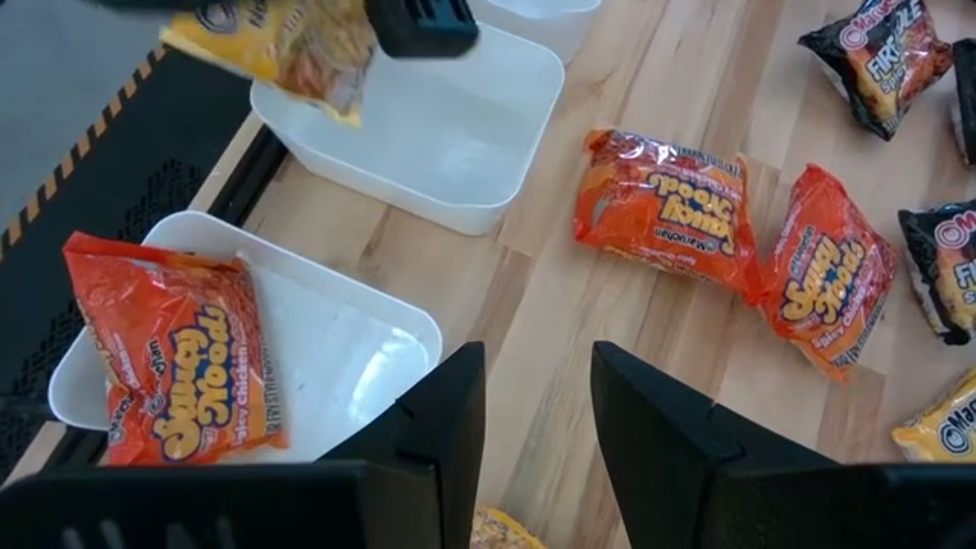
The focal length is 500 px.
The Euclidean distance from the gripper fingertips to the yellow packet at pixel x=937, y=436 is 17in.
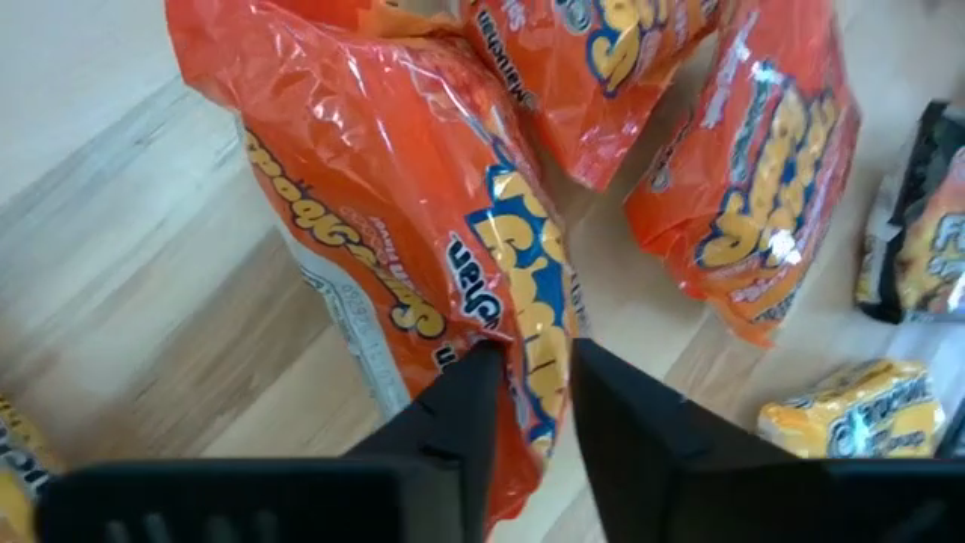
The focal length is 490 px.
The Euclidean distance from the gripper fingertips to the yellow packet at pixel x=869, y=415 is 9in.
